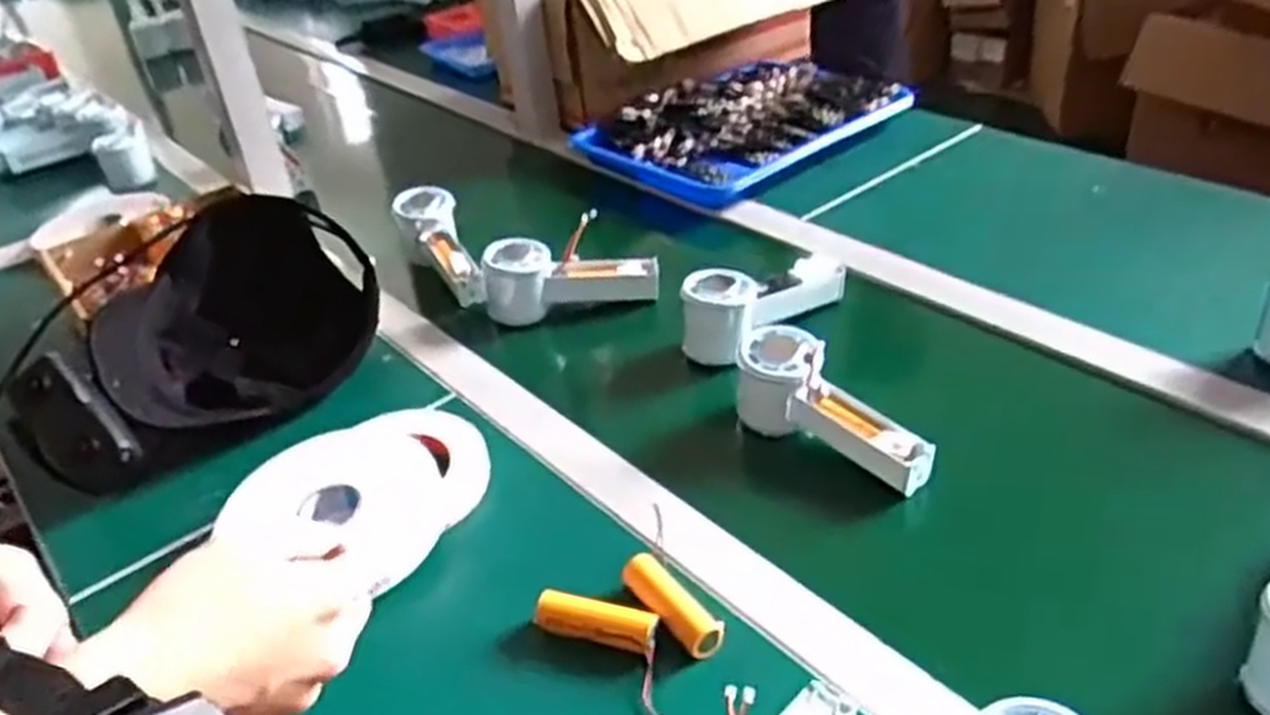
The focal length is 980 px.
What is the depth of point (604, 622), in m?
0.546
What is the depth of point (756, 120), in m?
1.093
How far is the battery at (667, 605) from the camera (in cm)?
55.9
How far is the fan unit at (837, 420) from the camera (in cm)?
67.1
